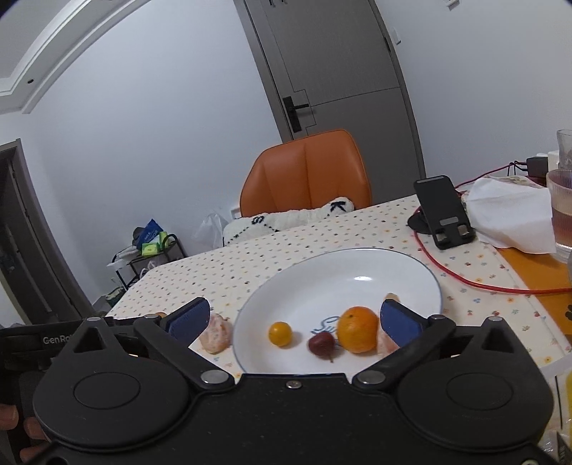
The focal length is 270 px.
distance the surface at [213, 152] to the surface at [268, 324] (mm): 1651
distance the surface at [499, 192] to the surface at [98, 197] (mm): 2561
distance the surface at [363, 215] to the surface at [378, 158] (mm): 1304
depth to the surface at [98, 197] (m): 1.87
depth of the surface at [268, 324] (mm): 285
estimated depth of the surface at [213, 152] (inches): 67
